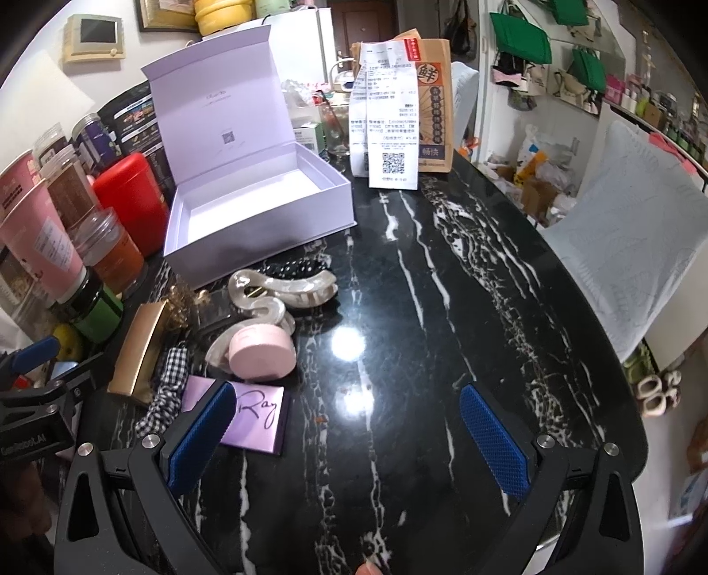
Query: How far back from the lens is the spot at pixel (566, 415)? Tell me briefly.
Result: 157 mm from the camera.
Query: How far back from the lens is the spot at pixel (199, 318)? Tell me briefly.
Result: 208 mm from the camera.
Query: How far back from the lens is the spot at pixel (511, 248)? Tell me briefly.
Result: 281 mm from the camera.
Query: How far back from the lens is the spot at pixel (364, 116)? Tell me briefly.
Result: 334 mm from the camera.
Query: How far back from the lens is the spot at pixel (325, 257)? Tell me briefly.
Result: 291 mm from the camera.
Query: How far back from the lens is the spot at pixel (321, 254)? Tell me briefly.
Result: 296 mm from the camera.
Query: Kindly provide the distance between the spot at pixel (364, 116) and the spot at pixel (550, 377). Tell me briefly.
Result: Straight line: 402 mm.
